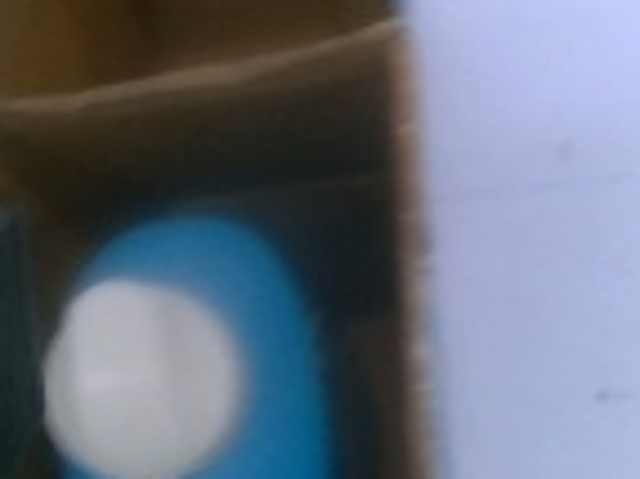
> In terms of depth, which comes first from the camera: pixel (507, 346) or the open box at (69, 2)?
the open box at (69, 2)
> Between pixel (24, 82) and pixel (619, 208), which is nearer the lens?
pixel (24, 82)
> Pixel (507, 118) is how far from the camera?
~350 mm
> Tell me the distance from the viewpoint to pixel (619, 257).
~336 mm
> Find the distance between pixel (440, 333) and the camera.
~339 mm
> Give me the range from the camera to pixel (481, 105).
~352 mm
> How far is the open box at (69, 2) to pixel (440, 333)?
~164 mm
